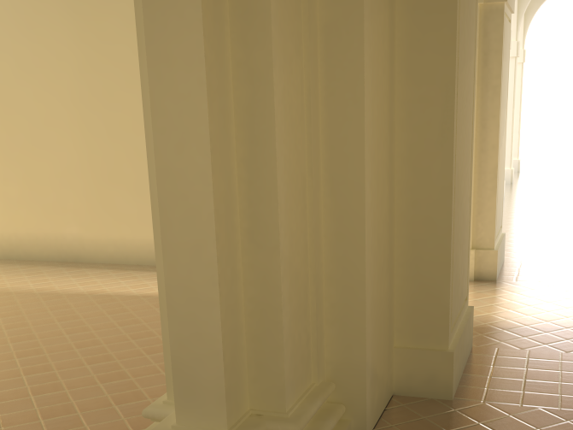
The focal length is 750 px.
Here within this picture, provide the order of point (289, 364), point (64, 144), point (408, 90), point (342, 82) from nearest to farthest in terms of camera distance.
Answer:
point (289, 364), point (342, 82), point (408, 90), point (64, 144)

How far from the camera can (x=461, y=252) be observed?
6.61m

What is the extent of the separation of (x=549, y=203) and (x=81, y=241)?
1112 centimetres

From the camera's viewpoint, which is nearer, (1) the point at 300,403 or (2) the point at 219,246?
(2) the point at 219,246

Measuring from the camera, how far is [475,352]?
7237 millimetres

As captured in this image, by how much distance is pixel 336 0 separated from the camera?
16.3 feet

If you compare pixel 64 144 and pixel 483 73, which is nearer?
pixel 483 73

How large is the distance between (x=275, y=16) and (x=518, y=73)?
22.9 meters

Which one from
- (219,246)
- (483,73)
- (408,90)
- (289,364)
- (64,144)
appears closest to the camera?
(219,246)

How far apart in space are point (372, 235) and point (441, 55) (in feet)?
4.89

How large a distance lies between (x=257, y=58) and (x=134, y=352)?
4186mm

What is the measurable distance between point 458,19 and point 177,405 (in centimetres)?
348

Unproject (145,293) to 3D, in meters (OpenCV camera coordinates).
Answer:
(-1.92, 1.07, 10.19)

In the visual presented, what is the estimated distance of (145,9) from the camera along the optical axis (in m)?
4.21

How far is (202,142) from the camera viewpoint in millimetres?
4211

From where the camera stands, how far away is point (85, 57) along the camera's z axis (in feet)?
39.2

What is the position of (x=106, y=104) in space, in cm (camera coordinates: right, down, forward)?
(-278, -167, 1196)

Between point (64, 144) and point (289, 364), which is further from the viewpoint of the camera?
point (64, 144)

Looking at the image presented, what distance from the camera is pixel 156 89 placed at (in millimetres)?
4259

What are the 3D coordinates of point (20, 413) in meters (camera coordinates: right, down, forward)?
(-2.22, 1.64, 6.10)

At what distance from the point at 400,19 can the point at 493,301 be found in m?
4.49

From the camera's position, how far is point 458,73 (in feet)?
19.5

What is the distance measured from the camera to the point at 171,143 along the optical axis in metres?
4.28
